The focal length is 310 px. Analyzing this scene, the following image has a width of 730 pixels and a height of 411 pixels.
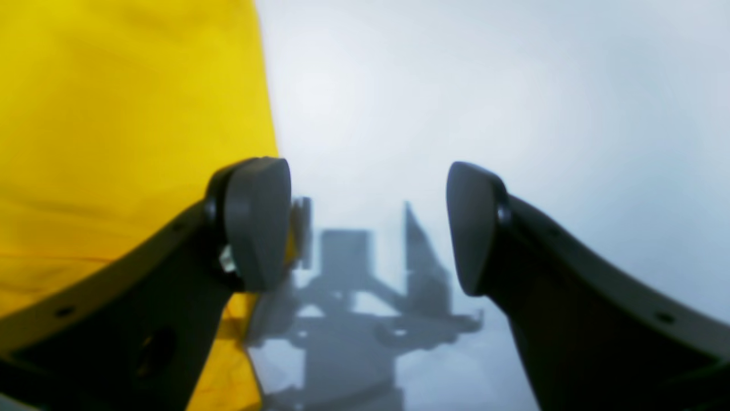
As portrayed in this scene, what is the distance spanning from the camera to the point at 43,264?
7.68 inches

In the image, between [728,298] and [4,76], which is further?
[728,298]

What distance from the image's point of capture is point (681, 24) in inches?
8.86

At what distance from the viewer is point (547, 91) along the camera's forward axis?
0.219 metres

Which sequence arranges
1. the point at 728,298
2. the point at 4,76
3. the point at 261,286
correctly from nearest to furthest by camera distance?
the point at 261,286
the point at 4,76
the point at 728,298

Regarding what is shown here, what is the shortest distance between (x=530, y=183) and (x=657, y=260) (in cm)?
12.6

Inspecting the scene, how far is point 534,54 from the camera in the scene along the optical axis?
0.215 m

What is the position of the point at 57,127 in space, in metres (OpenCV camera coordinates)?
(-0.187, -0.048, 0.187)

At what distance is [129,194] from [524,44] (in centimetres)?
27.9

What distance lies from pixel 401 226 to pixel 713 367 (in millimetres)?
183

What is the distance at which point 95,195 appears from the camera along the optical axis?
0.639 ft

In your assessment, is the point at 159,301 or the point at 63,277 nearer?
the point at 159,301

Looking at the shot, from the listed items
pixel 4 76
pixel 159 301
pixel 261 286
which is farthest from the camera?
pixel 4 76

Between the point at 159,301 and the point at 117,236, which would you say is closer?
the point at 159,301

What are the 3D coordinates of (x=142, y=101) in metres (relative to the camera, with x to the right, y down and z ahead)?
(-0.137, -0.064, 0.190)

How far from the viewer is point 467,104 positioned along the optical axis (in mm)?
214

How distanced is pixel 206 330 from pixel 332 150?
14.9 cm

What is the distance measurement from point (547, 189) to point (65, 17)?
1.068ft

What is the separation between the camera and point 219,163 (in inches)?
7.88

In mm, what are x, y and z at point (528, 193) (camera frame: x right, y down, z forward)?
(117, -9, 224)

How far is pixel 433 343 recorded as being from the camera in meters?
0.234

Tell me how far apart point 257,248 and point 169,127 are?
6.30 inches

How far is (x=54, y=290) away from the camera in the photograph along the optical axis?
0.646 feet
